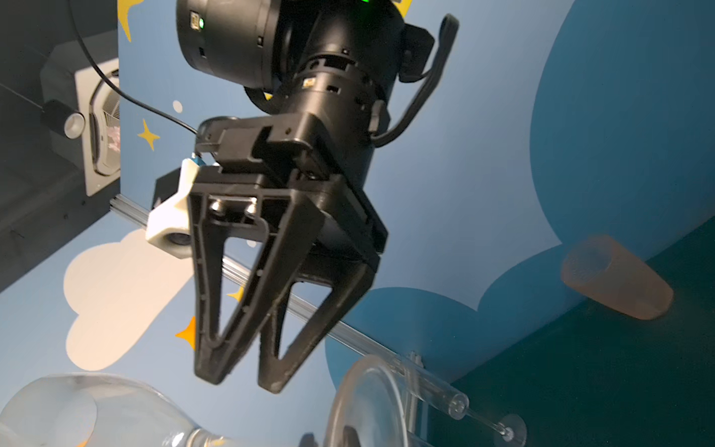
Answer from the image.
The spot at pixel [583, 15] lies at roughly 45.7cm from the camera.
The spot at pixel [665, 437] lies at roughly 41.5cm from the camera.
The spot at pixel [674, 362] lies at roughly 45.1cm from the camera.
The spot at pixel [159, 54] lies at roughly 57.5cm from the camera.
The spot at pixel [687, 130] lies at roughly 49.6cm from the camera.
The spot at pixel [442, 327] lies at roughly 76.2cm from the camera.
